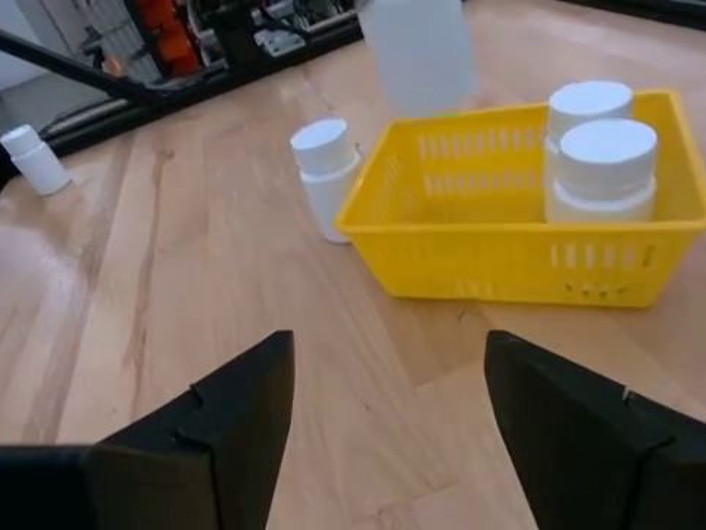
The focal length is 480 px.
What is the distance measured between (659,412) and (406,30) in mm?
169

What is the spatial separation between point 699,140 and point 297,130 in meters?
0.34

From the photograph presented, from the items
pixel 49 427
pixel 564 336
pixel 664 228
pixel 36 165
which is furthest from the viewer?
pixel 36 165

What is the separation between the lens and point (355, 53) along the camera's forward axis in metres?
0.62

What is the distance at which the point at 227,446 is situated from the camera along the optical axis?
63 millimetres

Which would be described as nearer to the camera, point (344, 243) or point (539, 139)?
point (539, 139)

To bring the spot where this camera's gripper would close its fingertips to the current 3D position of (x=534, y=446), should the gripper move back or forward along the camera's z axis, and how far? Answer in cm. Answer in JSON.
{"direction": "back", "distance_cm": 2.6}

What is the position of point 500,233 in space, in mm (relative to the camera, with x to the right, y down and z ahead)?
(61, -13, 197)

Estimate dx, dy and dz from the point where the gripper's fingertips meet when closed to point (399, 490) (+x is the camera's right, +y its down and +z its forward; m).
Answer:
(0.010, 0.070, 0.077)

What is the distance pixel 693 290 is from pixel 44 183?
0.61m

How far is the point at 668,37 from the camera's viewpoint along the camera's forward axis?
0.41 metres

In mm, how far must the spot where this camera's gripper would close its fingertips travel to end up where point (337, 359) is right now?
139

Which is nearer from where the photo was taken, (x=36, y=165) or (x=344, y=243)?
(x=344, y=243)

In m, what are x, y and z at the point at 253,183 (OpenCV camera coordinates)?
(-0.088, -0.072, 0.420)

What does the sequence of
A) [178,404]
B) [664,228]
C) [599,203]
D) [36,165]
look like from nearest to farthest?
[178,404], [664,228], [599,203], [36,165]

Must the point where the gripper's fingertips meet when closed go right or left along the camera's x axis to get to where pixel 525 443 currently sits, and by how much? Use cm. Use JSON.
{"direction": "right", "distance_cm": 2.3}

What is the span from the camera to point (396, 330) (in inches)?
9.80

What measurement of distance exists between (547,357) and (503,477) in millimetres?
112

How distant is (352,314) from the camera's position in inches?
10.47

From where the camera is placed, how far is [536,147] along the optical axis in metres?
0.27

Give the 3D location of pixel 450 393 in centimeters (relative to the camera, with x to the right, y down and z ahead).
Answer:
(4.3, 5.7, 21.3)

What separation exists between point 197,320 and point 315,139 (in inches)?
5.28

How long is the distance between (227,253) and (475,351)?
20.0 cm

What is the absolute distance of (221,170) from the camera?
461mm

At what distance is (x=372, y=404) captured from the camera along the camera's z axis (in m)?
0.22

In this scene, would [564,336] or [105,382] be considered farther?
[105,382]

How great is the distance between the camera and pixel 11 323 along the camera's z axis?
35.6 cm
